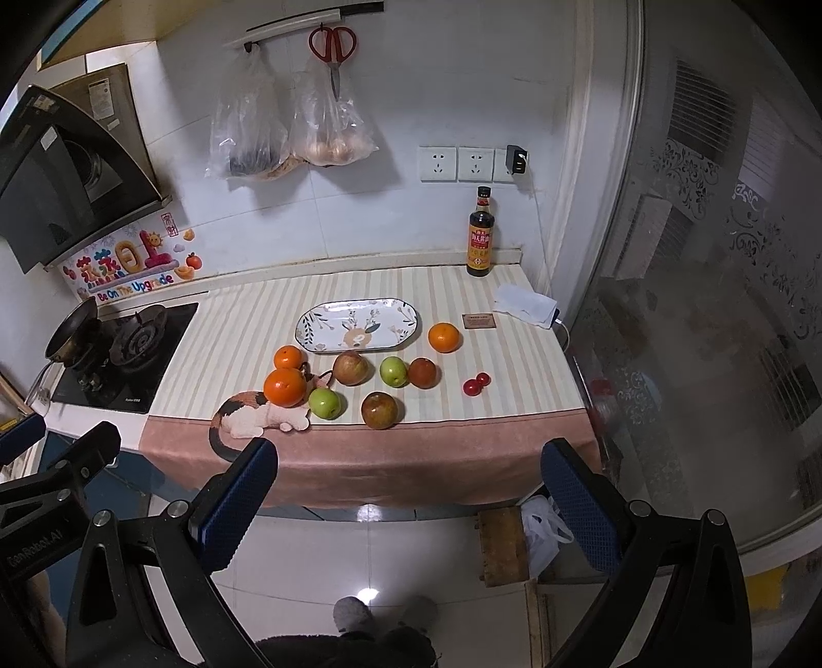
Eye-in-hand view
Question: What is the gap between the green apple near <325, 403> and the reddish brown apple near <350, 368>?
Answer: approximately 3.5 centimetres

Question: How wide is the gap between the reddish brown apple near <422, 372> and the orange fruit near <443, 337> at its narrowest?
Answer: approximately 6.0 centimetres

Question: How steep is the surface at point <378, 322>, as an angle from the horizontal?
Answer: approximately 1°

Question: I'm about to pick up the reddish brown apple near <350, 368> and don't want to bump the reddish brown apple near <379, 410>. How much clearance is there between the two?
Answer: approximately 6.1 centimetres

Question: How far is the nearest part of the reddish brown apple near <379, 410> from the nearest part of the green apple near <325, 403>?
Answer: approximately 5.0 centimetres

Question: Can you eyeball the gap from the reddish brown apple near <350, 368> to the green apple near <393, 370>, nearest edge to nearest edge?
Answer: approximately 2.7 centimetres

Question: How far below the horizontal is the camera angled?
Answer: approximately 47°

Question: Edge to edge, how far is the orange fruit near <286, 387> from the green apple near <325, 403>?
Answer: approximately 2.4 centimetres

